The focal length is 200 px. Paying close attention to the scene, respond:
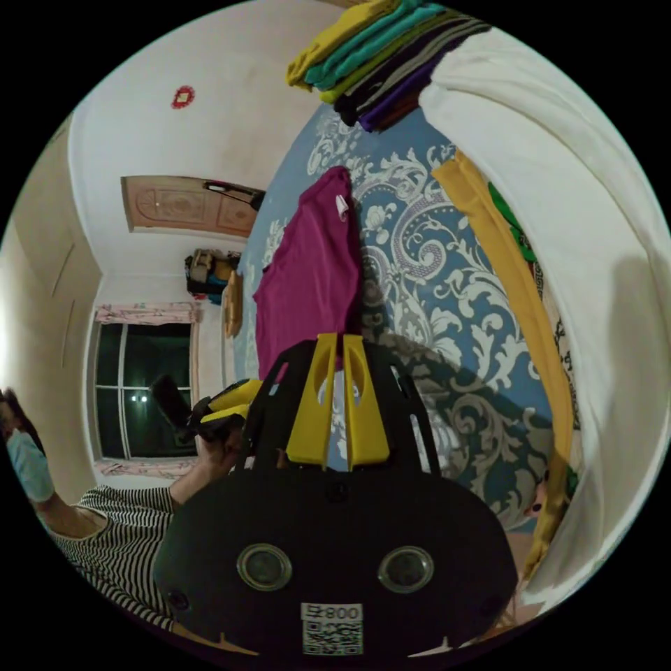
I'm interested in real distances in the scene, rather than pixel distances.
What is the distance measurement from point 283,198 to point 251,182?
8.410ft

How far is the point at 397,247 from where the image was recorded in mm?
227

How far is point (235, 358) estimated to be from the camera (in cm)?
154.9

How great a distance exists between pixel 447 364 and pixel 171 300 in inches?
194.72

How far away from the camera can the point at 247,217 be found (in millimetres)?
2844

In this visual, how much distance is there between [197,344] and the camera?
137.72 inches

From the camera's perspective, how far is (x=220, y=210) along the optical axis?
254.0 centimetres

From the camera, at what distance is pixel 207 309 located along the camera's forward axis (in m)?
3.722

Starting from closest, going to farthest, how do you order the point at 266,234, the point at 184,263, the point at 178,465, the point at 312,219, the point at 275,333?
the point at 312,219, the point at 275,333, the point at 266,234, the point at 178,465, the point at 184,263

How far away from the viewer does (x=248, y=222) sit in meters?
2.945

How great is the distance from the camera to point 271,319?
0.630m

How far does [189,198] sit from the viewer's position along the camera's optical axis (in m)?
2.080

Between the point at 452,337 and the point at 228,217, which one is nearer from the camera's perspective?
the point at 452,337

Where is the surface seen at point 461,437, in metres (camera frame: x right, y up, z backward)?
(0.120, -0.091, -0.155)

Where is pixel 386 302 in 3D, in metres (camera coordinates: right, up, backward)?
(0.063, 0.051, -0.244)

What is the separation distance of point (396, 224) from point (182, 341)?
15.628ft

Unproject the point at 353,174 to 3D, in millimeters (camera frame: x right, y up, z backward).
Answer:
(29, 318, -292)

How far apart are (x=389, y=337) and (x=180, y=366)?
466.3 cm

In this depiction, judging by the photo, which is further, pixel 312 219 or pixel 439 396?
pixel 312 219

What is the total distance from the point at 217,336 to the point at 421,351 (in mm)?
4317

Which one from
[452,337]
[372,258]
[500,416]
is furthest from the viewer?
[372,258]

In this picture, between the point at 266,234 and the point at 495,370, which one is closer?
the point at 495,370

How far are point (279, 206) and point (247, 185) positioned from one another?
257.6 centimetres
